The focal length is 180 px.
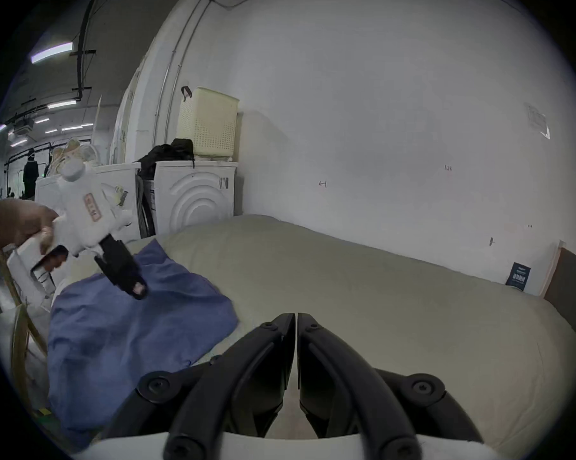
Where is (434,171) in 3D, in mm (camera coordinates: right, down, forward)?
(675, -278, 632)

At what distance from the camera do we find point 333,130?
33.99 inches

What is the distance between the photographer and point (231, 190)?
1174mm

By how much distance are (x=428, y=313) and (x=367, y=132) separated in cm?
82.9

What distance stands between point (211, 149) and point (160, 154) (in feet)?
1.24

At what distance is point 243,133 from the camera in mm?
1202

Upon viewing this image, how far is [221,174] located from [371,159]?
34.63 inches

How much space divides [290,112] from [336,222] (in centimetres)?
73.2

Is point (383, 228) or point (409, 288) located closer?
point (409, 288)

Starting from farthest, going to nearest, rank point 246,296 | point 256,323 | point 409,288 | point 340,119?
point 340,119, point 409,288, point 246,296, point 256,323

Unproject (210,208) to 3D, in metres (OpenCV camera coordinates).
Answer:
(-0.483, -0.132, 1.058)

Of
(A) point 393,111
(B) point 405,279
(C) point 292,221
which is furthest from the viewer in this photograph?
(C) point 292,221

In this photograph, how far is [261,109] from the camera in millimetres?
1080

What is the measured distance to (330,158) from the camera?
0.91 m

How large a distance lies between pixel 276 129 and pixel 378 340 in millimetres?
1184

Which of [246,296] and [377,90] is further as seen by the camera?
[377,90]

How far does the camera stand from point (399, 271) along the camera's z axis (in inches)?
22.94

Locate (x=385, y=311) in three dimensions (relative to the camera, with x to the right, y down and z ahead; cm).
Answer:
(23.6, 19.7, 36.8)

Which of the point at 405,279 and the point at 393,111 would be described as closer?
the point at 405,279

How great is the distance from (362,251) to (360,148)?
0.51 m

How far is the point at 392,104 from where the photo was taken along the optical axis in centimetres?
65.9

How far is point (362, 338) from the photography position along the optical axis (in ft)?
0.96

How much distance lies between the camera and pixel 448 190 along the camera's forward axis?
607mm
